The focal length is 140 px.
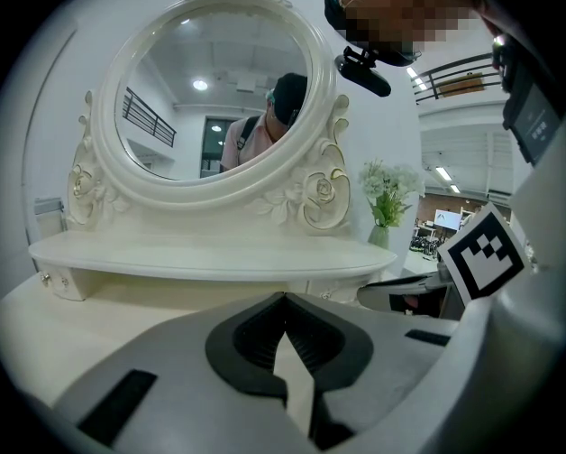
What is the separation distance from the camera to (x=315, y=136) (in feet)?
0.741

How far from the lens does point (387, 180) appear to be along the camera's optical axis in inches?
8.53

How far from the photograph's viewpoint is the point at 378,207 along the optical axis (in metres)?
0.271

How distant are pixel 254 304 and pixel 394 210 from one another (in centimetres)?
29.6

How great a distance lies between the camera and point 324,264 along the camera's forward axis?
164mm

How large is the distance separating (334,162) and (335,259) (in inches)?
7.94

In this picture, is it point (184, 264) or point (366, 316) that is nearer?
point (366, 316)

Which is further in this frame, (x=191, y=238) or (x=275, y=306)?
(x=191, y=238)

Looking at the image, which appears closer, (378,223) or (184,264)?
(184,264)

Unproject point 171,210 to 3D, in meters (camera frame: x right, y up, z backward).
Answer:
(-0.184, 0.027, -0.188)

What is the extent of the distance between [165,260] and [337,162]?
0.336 m

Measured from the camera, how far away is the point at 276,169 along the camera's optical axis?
0.719ft

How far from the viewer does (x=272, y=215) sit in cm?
25.2

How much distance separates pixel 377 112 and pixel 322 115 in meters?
0.277

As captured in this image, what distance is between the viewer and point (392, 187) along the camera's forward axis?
0.214 m

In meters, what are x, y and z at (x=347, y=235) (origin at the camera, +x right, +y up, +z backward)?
(0.158, -0.020, -0.314)

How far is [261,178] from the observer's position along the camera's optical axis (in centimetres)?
21.6

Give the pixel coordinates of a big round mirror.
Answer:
(213, 94)
